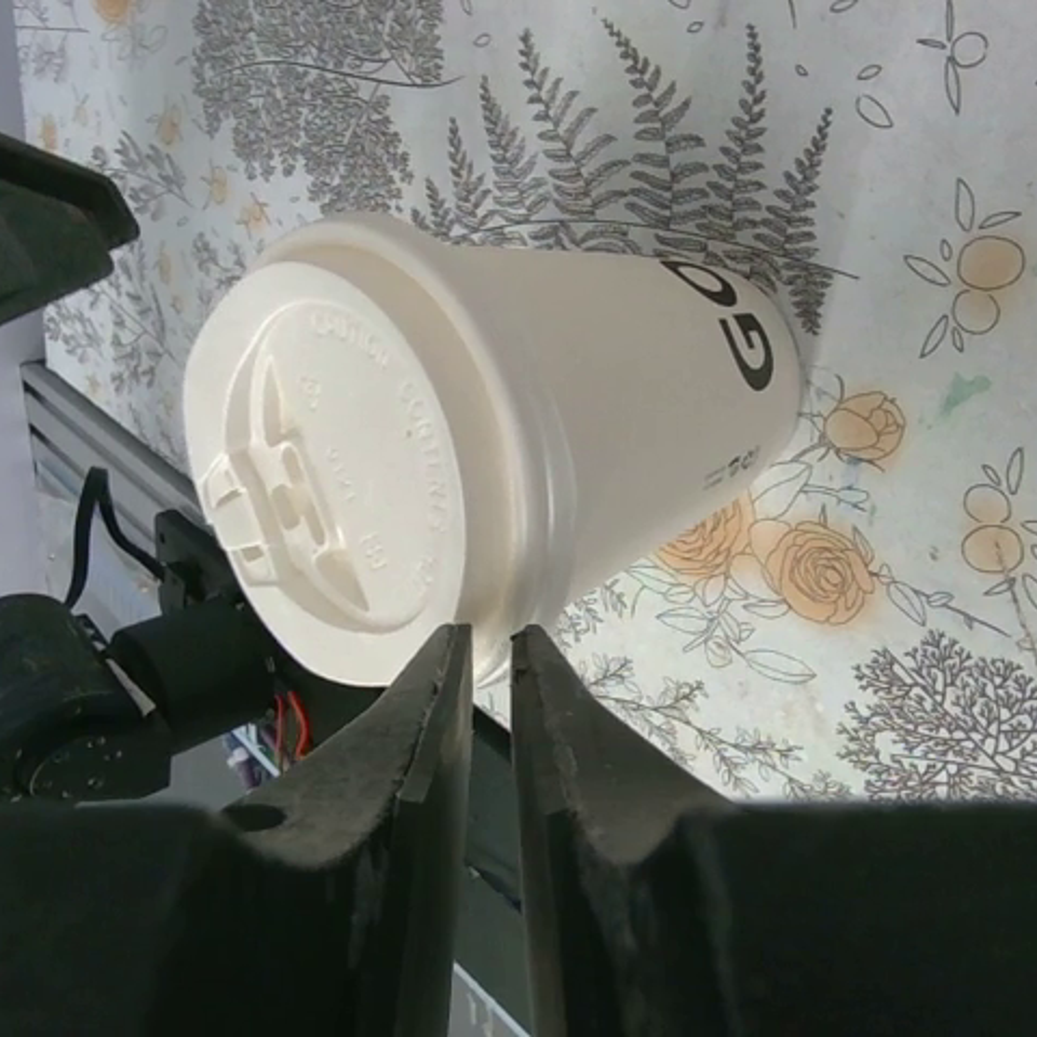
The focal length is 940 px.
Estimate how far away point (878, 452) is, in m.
0.218
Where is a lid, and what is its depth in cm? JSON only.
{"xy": [322, 465], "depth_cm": 16.8}
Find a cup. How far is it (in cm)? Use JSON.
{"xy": [476, 415], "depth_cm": 14.0}
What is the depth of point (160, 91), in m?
0.406
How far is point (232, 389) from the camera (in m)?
0.174
